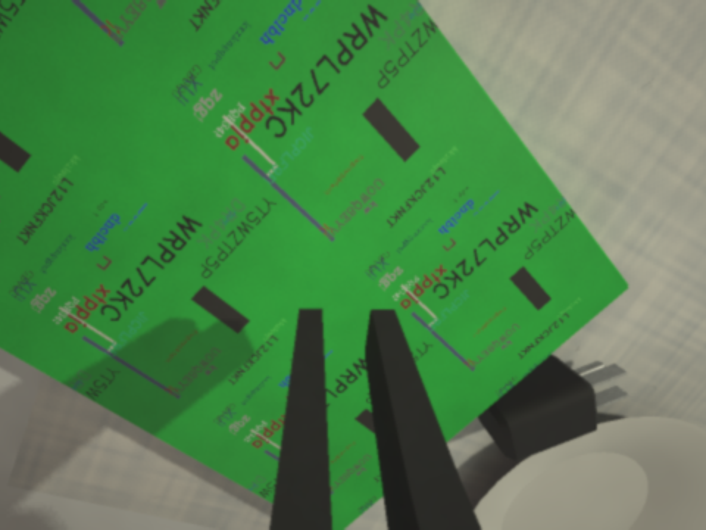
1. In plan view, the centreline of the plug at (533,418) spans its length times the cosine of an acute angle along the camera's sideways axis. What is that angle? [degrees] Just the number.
18
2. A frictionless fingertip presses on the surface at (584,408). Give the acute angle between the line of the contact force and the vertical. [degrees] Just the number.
1
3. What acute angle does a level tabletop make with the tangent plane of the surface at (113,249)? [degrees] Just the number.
0
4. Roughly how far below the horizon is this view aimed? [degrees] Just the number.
66
